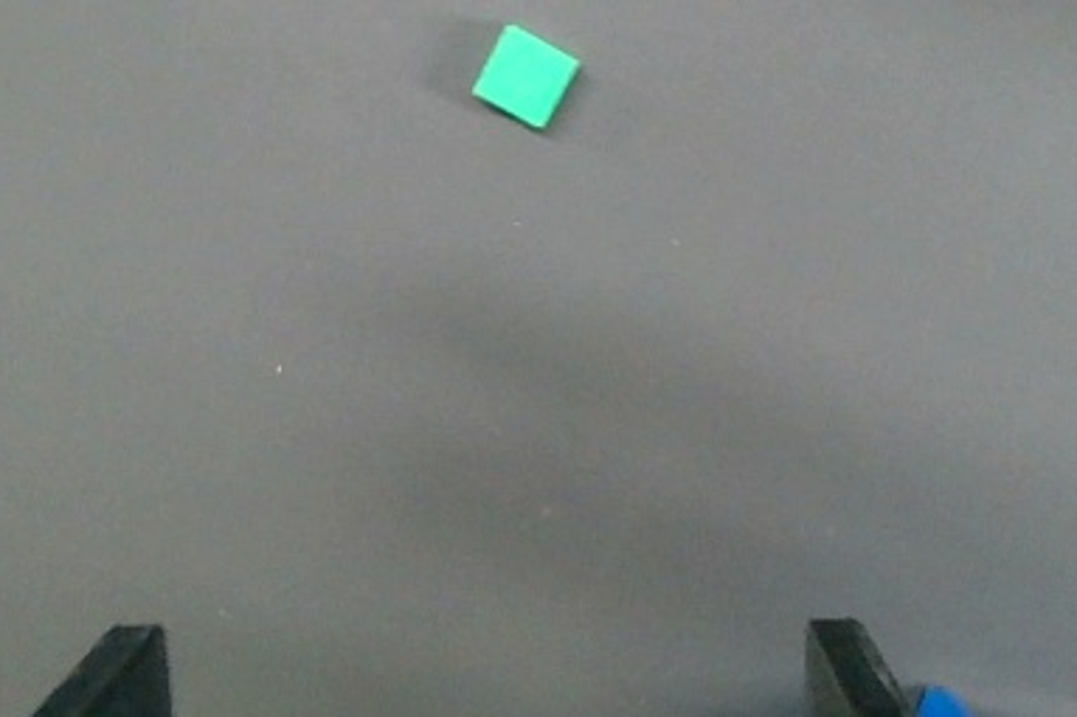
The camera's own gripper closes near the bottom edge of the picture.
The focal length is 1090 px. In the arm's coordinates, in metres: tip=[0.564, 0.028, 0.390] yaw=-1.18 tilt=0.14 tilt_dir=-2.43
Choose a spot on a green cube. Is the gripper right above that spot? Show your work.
Green cube: at (530, 74)
Spot straight below the gripper: (504, 238)
Offset right in the image ≈ 0.015 m
Offset up in the image ≈ 0.080 m
Image right, in the arm's axes = (cos(yaw), sin(yaw)) = (cos(-1.18), sin(-1.18)) = (0.381, -0.925)
Image up, in the arm's axes = (-sin(yaw), cos(yaw)) = (0.925, 0.381)
Move = offset right × image right + offset up × image up = 0.015 × (0.381, -0.925) + 0.080 × (0.925, 0.381) = (0.080, 0.017) m
Target = tip + move = (0.564, 0.028) + (0.080, 0.017) = (0.644, 0.045) m
Distance to move = √(0.080² + 0.017²) = 0.082 m
Lined up (within 0.02 m)? 0.082 ≥ 0.02, so no
